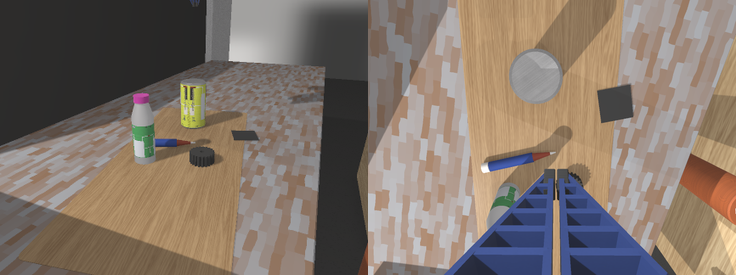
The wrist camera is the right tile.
Depth comparison between the can at (535, 75) and the tile at (615, 103): which is farther? Answer in JSON.
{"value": "tile"}
Say the depth of the bottle at (502, 202). Answer in cm. A rough figure will do. Answer in JSON.
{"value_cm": 37}
From this vantage point, how far off is the surface at (663, 239), in cm? A rough figure will do. Answer in JSON.
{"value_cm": 90}
